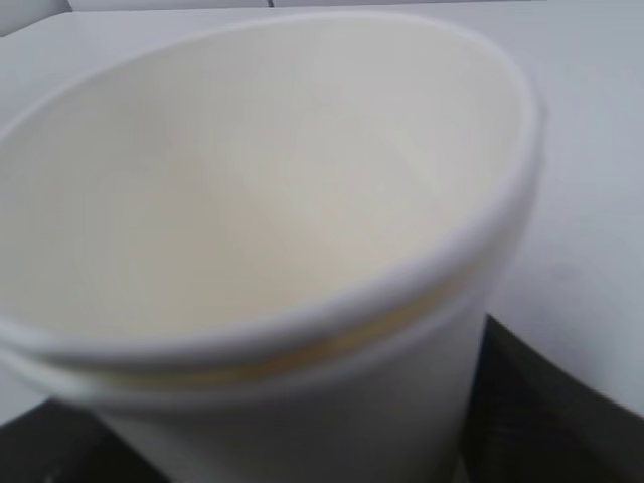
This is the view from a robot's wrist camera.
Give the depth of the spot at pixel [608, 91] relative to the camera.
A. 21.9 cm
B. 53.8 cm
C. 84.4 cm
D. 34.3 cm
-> A. 21.9 cm
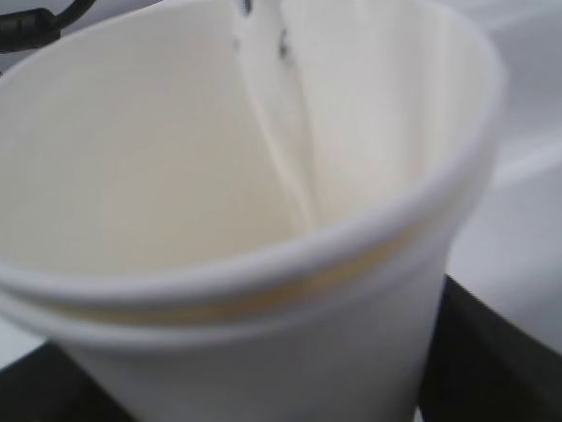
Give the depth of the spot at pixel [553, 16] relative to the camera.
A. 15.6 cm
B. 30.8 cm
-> B. 30.8 cm
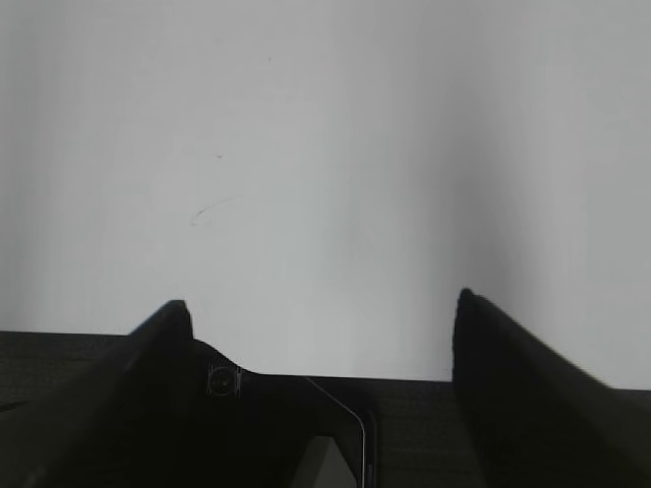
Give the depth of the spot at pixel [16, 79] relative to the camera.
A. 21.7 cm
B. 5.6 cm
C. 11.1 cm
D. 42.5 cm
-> D. 42.5 cm
